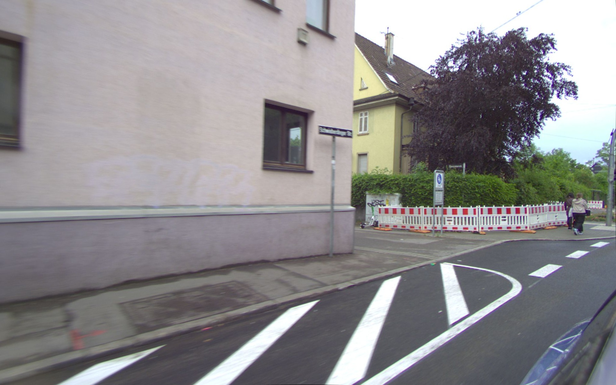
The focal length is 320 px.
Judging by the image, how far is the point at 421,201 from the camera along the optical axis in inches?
625

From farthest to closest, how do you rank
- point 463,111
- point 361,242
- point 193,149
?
point 463,111
point 361,242
point 193,149

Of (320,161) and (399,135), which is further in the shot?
(399,135)

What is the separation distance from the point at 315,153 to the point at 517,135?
1847cm

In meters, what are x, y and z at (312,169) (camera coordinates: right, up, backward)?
(0.20, 0.44, -7.36)

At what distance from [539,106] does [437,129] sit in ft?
20.4

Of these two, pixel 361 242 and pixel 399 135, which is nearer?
pixel 361 242

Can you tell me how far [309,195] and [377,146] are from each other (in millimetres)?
16864

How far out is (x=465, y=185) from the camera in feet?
49.8

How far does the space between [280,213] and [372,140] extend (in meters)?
18.0

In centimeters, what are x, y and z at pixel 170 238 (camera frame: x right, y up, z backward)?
(-213, -77, -510)

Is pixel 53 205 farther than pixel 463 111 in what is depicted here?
No

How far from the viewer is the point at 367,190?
57.8 feet

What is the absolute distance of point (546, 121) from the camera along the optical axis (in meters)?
19.6

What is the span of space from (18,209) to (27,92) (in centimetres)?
141

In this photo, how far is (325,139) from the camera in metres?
7.61

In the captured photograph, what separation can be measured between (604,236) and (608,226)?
15.3 ft

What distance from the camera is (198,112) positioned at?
18.2 feet

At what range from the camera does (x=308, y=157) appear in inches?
295

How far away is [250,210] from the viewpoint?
241 inches

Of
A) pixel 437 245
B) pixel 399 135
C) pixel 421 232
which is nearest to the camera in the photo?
pixel 437 245

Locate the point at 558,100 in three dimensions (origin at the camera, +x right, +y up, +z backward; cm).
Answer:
(1547, 516, -1939)

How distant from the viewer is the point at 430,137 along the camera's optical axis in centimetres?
1775
